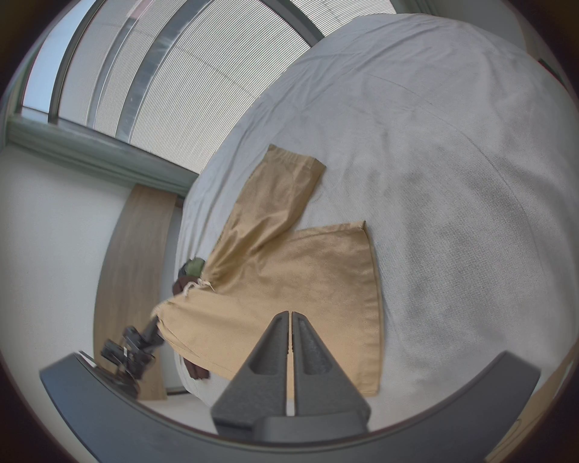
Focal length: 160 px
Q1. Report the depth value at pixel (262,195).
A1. approximately 373 mm

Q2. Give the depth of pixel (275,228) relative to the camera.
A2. approximately 296 mm

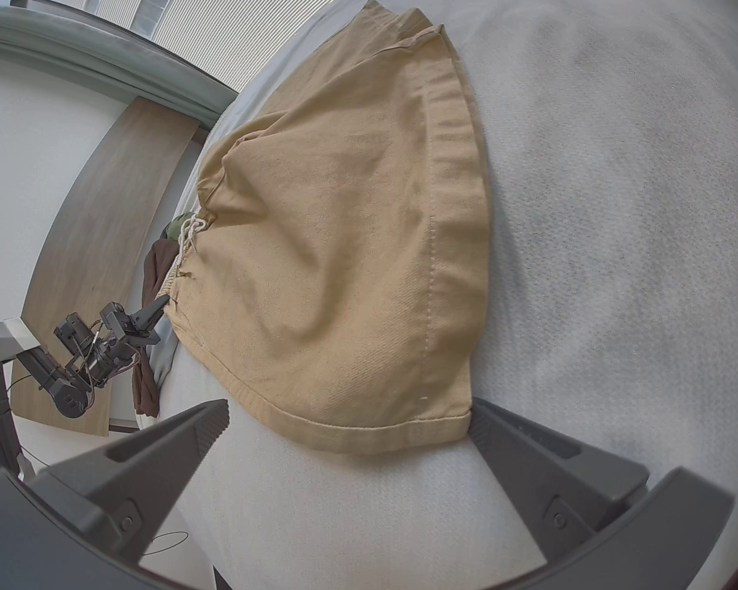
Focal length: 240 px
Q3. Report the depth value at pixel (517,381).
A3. approximately 73 mm

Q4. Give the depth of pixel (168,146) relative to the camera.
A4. approximately 799 mm

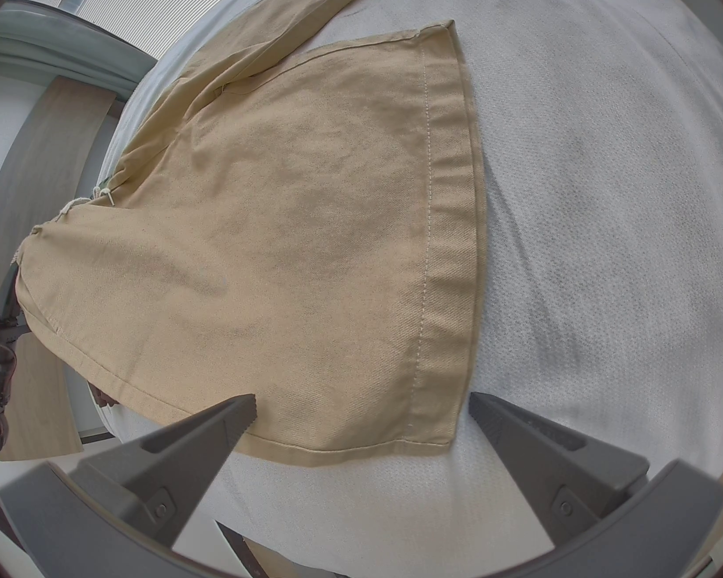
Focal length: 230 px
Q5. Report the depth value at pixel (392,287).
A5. approximately 97 mm

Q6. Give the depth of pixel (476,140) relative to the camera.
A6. approximately 84 mm

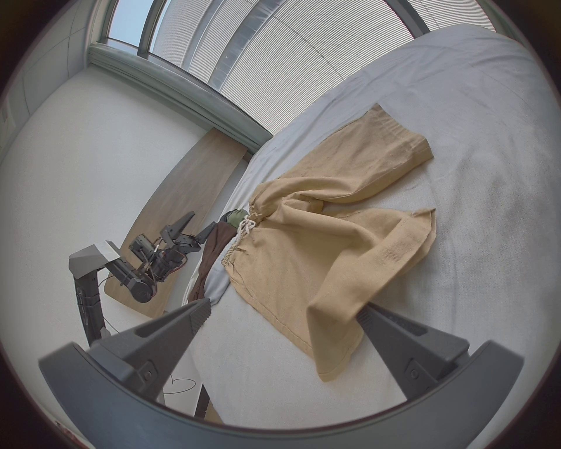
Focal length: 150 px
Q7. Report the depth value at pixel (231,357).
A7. approximately 237 mm

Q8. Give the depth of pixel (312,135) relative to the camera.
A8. approximately 476 mm

